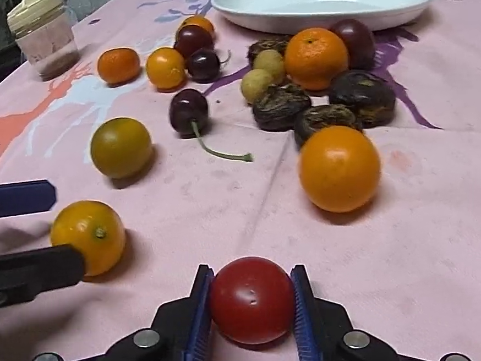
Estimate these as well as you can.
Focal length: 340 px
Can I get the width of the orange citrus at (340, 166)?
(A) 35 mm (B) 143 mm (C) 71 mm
A
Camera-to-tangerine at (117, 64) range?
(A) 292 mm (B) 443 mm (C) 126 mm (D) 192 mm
A
